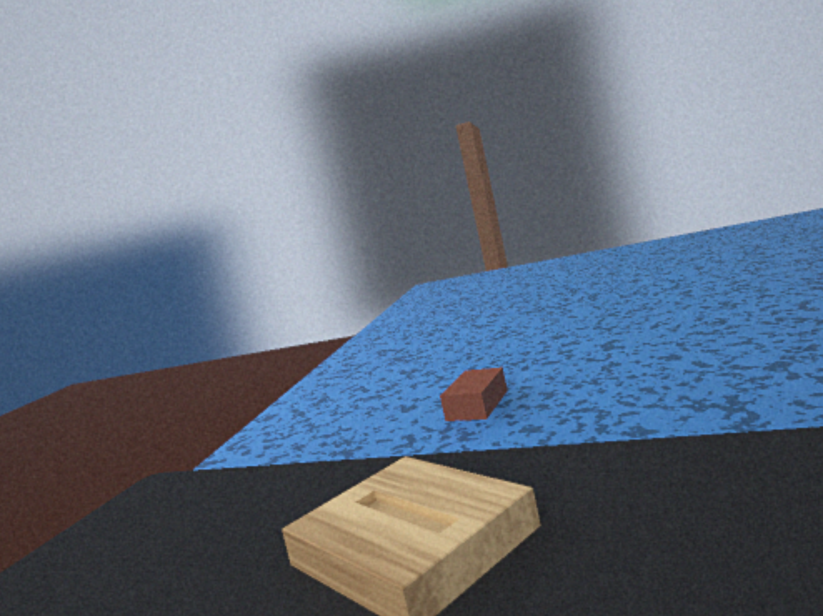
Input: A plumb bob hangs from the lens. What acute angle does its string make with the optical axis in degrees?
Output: about 81°
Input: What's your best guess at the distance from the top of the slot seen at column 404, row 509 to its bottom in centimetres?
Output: about 0.4 cm
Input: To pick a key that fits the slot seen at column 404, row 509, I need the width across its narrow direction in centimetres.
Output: about 1.0 cm
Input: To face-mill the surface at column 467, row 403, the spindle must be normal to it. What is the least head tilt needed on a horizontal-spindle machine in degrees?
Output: about 1°
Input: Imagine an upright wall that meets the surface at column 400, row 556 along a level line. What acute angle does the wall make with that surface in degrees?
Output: about 90°
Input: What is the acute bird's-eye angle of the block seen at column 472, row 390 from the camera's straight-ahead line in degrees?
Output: about 27°
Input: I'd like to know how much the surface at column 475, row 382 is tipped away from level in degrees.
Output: about 1°
